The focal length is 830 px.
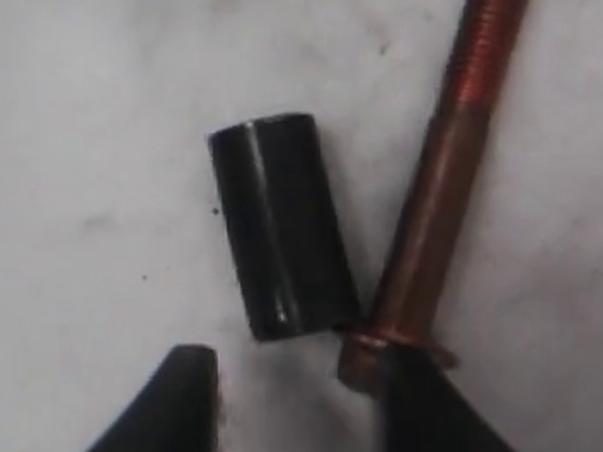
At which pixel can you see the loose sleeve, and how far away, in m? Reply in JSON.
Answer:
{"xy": [287, 224], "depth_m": 0.126}

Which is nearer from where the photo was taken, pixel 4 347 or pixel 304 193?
pixel 304 193

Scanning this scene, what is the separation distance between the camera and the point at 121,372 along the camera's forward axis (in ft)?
0.477

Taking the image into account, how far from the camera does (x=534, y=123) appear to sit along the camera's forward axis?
0.439ft

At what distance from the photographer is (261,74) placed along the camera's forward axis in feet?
0.461

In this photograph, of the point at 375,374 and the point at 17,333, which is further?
the point at 17,333

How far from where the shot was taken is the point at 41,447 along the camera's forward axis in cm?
14.8

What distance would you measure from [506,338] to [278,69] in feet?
0.190

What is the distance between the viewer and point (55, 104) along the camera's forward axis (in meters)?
0.147

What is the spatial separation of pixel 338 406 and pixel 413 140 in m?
0.045

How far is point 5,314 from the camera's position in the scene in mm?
149

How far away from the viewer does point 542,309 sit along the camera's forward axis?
0.440 ft

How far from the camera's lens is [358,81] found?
13.8cm

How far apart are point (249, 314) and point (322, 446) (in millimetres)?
28

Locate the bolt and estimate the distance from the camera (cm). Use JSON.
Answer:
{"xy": [443, 173], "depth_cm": 12.8}

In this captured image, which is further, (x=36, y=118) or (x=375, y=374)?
(x=36, y=118)

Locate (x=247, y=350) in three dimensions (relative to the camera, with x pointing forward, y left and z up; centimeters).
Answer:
(14.2, 0.9, -2.1)

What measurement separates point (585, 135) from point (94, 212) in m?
0.083

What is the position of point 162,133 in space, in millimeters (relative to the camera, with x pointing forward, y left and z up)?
(144, 24, 16)
